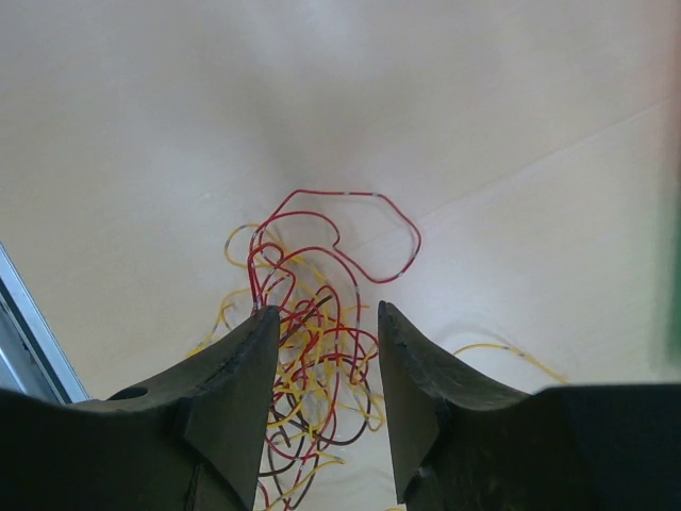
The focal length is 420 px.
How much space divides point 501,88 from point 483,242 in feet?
0.274

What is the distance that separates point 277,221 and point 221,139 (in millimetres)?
53

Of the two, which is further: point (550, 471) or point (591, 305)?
point (591, 305)

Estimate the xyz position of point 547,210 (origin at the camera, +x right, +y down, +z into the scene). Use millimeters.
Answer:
(114, -27, 233)

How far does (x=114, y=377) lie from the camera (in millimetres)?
243

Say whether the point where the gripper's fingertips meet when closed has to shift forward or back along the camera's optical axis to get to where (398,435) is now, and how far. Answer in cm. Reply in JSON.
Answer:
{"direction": "back", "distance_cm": 5.6}

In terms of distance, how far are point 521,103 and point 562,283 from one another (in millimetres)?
103

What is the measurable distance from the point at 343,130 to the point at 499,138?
8.6cm

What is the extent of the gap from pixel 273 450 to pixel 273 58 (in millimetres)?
222

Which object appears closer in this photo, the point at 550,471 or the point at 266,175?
the point at 550,471

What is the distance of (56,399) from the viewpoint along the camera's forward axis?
0.808ft

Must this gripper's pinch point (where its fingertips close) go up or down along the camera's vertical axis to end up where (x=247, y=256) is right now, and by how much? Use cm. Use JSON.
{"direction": "up", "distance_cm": 2.1}

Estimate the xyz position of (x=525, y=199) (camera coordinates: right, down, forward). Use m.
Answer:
(0.101, -0.033, 0.232)

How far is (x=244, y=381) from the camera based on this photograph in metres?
0.092

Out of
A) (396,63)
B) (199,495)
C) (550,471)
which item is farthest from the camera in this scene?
(396,63)

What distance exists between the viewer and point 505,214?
23.3 centimetres

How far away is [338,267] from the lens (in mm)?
236

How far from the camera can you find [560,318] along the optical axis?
240 millimetres

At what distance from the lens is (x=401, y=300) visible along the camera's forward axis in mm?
239

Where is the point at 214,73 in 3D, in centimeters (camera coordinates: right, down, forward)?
(-6.9, -9.9, 22.5)

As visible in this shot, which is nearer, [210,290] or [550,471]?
[550,471]

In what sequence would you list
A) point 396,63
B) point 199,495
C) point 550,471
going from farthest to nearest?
point 396,63 → point 199,495 → point 550,471

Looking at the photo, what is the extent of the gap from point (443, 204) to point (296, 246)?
0.277ft

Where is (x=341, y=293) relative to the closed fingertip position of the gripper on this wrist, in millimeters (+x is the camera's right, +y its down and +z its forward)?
(4, 0, 89)

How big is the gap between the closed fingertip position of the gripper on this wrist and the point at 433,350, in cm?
5.7

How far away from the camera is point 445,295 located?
0.238 meters

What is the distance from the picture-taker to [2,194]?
0.231 m
